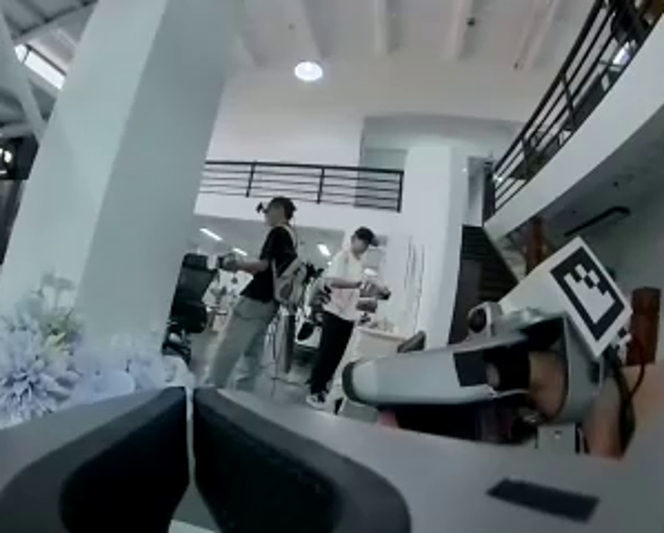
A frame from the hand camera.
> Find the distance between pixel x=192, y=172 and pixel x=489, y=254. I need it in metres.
About 5.080m, straight-line.
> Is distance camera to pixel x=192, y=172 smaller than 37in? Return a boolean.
true
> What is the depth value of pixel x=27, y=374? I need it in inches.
About 4.9in.
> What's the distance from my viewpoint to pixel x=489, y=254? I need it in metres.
Its depth is about 5.000m.
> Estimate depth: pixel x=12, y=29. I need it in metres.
0.627m, roughly.
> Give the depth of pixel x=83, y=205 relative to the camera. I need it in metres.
Roughly 0.369m from the viewpoint.
